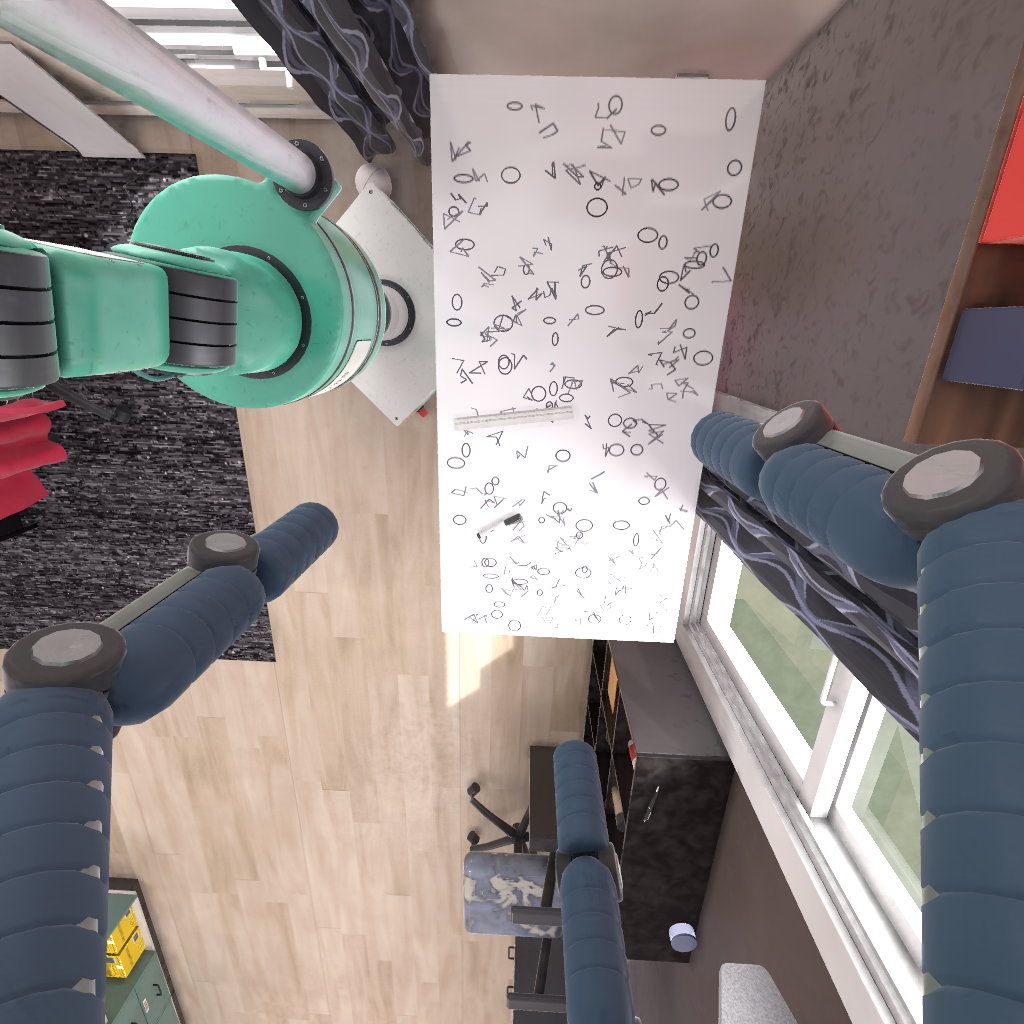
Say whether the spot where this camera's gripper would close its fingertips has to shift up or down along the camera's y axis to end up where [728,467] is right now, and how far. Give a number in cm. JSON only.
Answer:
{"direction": "up", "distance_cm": 3.4}

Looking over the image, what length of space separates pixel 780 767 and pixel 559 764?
4.362 feet

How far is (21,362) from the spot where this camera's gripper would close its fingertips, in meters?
0.452

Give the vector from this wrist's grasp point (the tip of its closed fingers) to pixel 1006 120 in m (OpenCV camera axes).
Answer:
(0.383, -0.332, 0.232)

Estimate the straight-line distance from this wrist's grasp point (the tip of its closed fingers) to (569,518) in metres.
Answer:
1.243

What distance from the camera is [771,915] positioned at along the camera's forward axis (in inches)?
46.77

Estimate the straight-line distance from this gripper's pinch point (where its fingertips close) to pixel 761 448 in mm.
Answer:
84

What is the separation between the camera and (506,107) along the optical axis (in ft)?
3.547

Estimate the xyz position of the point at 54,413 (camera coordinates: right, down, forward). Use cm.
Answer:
(-188.1, -40.5, 207.6)

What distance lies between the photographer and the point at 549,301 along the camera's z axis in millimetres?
1210

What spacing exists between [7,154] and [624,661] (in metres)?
2.803

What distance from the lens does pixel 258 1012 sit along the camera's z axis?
3500 mm

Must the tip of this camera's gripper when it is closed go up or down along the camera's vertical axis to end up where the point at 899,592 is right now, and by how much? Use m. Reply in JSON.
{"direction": "down", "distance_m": 0.087}

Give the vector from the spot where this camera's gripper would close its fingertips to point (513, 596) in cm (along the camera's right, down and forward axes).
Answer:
(-0.2, 22.6, 132.5)

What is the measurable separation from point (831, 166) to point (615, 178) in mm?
449

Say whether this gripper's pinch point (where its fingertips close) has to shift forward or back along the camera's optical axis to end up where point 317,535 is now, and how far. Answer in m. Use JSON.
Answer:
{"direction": "back", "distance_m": 0.021}

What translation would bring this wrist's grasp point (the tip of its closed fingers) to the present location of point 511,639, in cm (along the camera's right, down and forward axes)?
(-0.9, 57.6, 221.1)

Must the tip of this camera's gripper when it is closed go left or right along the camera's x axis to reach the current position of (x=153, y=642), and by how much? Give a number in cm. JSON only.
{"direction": "left", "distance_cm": 6.9}

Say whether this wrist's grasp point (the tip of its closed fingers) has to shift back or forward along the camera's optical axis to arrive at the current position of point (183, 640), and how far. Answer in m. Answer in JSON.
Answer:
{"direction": "back", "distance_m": 0.073}

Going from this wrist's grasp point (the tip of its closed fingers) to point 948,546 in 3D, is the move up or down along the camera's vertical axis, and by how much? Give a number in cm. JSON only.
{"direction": "up", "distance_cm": 2.0}
